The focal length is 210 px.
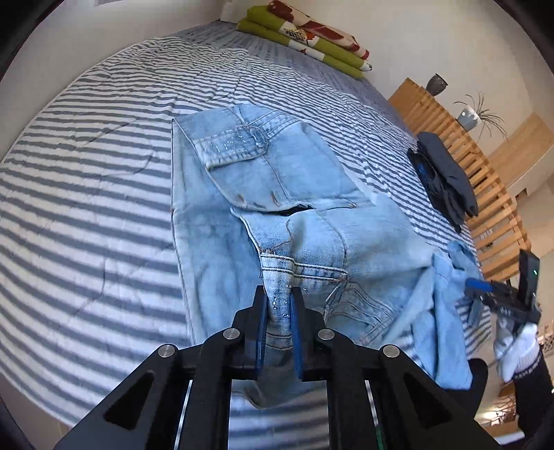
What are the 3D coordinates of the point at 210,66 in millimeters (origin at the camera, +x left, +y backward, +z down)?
(178, -409, -450)

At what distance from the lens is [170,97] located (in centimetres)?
28.8

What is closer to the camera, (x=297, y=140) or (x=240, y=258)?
(x=240, y=258)

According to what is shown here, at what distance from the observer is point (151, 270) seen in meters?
0.175

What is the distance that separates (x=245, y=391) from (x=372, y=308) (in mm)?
149

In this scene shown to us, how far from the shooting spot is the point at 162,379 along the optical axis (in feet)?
0.151

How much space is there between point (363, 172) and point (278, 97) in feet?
0.863

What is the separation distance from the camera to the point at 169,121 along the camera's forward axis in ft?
0.870

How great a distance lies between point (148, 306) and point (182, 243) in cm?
6.9

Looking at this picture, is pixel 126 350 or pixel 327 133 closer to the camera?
pixel 126 350

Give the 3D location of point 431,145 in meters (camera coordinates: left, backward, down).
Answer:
(-0.508, -0.521, -0.300)

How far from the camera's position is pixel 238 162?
0.234 meters

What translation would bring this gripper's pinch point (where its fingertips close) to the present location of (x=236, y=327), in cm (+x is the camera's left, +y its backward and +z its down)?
(1.6, 5.4, 0.1)

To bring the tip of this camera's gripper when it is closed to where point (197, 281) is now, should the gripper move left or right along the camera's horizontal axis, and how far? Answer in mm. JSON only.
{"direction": "left", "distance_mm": 70}

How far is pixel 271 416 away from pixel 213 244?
173 millimetres

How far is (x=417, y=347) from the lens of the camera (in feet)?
0.719

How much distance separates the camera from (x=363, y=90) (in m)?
0.969

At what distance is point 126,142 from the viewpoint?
0.720ft

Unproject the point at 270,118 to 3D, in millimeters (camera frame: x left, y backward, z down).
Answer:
(10, -270, -167)

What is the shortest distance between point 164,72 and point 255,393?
59.2 cm

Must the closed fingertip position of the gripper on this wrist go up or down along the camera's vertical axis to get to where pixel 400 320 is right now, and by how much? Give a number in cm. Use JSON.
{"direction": "down", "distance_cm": 6.8}

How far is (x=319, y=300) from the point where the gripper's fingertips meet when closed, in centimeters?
4.3

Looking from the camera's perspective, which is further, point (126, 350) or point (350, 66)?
point (350, 66)

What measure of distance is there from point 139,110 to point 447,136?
1.414m

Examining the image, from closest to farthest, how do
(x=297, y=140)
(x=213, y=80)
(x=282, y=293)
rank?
(x=282, y=293) → (x=297, y=140) → (x=213, y=80)

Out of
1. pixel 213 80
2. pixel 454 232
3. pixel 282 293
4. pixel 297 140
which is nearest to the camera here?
pixel 282 293

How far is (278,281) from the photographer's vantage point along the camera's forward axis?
11.2 centimetres
